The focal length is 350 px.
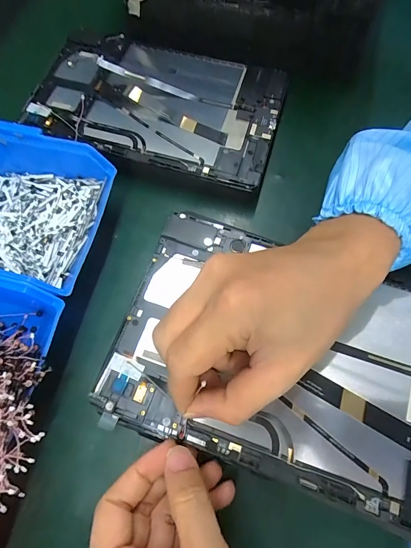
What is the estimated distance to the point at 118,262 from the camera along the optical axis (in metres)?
0.311

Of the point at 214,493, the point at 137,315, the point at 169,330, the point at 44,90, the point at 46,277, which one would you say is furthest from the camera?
the point at 44,90

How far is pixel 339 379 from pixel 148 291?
14.2 centimetres

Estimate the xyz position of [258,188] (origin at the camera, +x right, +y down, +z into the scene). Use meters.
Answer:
(0.047, -0.077, 0.313)

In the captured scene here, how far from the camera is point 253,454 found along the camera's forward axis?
209 mm

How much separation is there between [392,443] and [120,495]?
164 millimetres

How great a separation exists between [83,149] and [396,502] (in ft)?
1.060

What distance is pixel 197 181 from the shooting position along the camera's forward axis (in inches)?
12.60

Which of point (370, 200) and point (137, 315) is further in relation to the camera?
point (137, 315)

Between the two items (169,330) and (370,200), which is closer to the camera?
(169,330)

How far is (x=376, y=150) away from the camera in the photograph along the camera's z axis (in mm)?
229

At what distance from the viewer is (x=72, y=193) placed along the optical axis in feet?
1.007

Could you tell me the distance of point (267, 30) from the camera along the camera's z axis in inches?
13.67

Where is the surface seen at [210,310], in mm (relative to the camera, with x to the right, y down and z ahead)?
(2, 17, 164)

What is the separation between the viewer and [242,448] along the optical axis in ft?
0.689

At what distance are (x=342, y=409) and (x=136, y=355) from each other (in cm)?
13.7

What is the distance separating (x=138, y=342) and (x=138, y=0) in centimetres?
33.9

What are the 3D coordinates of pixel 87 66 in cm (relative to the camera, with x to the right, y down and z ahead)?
(-12.0, -21.2, 35.4)

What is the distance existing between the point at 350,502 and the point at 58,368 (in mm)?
226

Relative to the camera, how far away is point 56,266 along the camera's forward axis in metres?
0.294

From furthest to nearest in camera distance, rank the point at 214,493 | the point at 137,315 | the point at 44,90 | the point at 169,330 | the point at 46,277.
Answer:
the point at 44,90 → the point at 46,277 → the point at 137,315 → the point at 214,493 → the point at 169,330

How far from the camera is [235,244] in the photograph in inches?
10.27

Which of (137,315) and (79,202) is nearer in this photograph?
(137,315)
